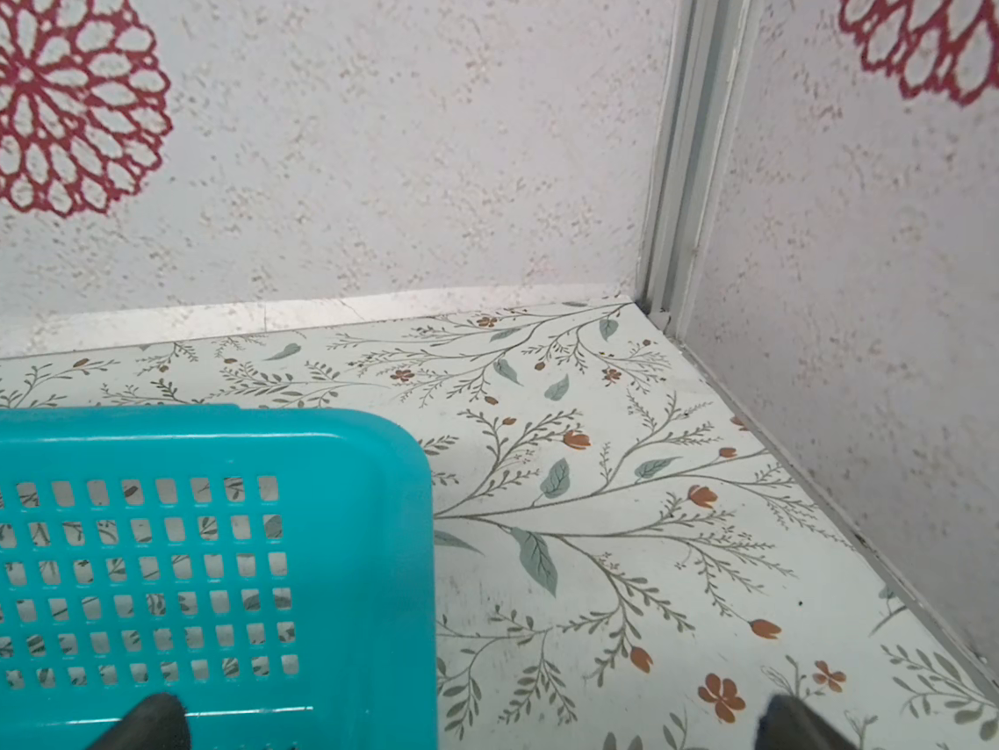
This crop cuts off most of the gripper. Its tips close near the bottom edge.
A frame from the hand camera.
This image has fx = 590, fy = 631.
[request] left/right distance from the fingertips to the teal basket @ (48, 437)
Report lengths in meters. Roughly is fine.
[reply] 0.13 m left to line up with the teal basket @ (48, 437).
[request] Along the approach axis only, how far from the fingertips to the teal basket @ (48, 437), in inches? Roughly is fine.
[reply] About 3 in along the axis.
